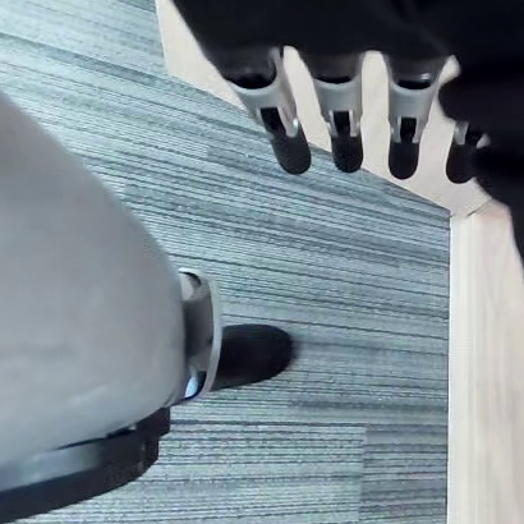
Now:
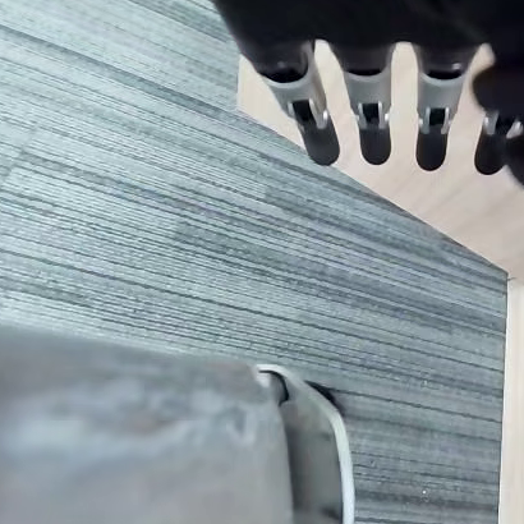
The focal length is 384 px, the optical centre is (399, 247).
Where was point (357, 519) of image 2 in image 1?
[320, 425]
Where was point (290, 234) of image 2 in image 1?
[236, 189]
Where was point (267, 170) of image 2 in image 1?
[207, 131]
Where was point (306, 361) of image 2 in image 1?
[262, 299]
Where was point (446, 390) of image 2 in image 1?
[396, 315]
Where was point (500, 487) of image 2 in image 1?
[448, 393]
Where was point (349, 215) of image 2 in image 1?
hidden
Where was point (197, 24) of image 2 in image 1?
out of view
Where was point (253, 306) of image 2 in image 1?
[207, 254]
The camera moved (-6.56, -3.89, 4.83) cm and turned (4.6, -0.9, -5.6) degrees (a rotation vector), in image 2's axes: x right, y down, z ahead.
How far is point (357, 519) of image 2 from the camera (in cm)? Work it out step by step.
Same point in image 1: (320, 425)
Lens distortion: small
Without the rotation = (320, 425) rotated by (-4.6, 0.9, 5.6) degrees = (304, 454)
Disparity in y = 454 - 519 = -65 px
Pixels from centre = 454 - 247 = 207 px
Depth = (focal length · move down - pixels from centre · move ahead) / disparity = (384 · (-3.89) - 207 · 4.83) / (-65) = (-1493.76 - 999.81) / (-65) = -2493.57 / (-65) = 38.4 cm
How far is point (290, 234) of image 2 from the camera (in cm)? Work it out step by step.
Same point in image 1: (236, 189)
Lens distortion: small
Without the rotation = (236, 189) rotated by (-4.6, 0.9, 5.6) degrees = (250, 205)
Disparity in x = 250 - 290 = -40 px
Pixels from centre = 250 - 399 = -149 px
Depth = (focal length · move right - pixels from centre · move ahead) / disparity = (384 · (-6.56) - (-149) · 4.83) / (-40) = (-2519.04 - (-719.67)) / (-40) = -1799.37 / (-40) = 45.0 cm
